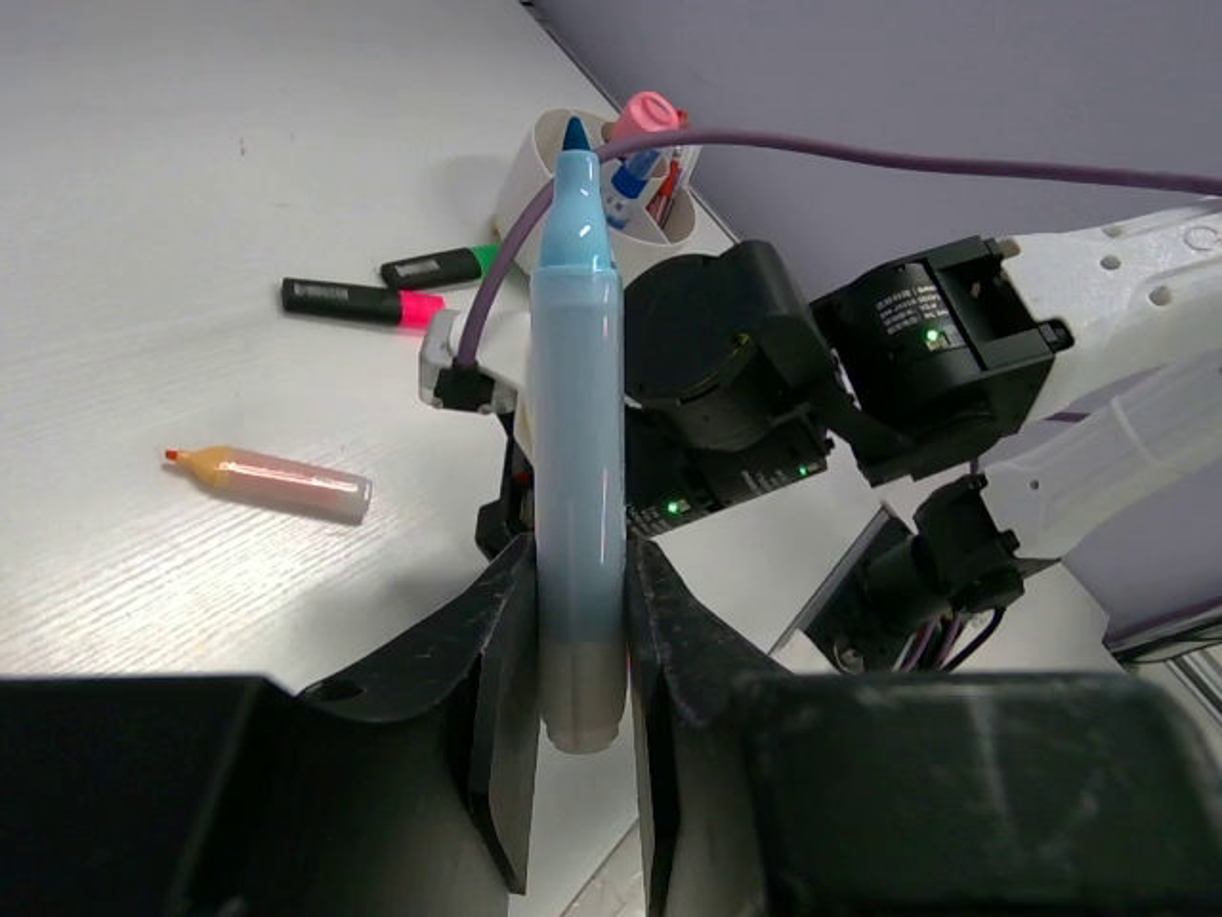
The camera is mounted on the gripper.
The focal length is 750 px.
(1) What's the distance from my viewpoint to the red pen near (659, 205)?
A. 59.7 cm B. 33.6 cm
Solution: A
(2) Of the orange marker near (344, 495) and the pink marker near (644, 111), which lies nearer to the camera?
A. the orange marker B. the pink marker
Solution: A
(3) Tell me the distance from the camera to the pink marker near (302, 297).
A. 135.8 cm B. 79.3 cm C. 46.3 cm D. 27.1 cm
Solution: C
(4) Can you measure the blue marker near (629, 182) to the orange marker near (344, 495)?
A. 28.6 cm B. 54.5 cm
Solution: A
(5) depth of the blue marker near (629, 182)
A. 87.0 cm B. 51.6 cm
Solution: B
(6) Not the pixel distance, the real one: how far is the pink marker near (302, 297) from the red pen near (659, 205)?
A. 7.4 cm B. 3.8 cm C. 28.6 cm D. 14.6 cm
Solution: C
